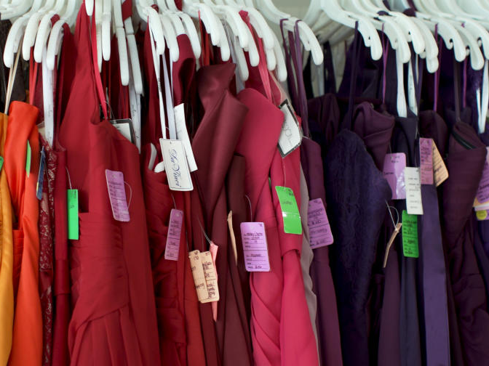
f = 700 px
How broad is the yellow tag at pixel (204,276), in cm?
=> 3.4 cm
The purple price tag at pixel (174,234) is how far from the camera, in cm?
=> 100.6 cm
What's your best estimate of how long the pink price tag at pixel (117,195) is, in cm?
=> 7.4 cm
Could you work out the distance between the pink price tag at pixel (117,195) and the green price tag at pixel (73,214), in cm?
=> 7.1 cm
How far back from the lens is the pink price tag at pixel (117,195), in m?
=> 0.969 m
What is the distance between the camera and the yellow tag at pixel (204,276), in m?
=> 1.012 m
